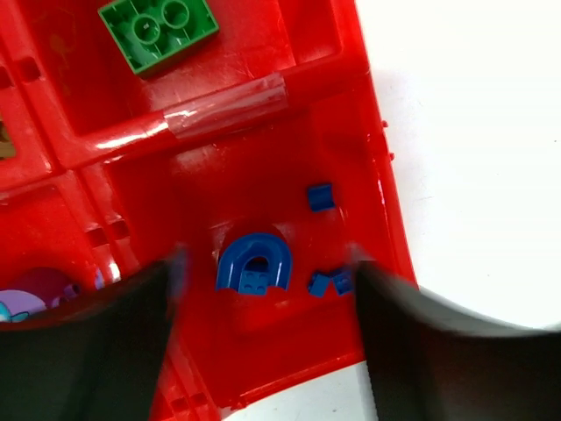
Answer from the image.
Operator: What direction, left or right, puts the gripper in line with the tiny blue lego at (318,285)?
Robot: right
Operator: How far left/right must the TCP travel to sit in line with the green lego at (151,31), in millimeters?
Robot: 58 millimeters to the left
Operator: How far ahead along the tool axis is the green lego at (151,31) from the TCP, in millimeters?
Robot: about 93 millimeters
